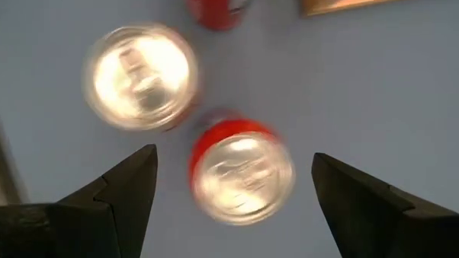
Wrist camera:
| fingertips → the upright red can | 0.04m. |
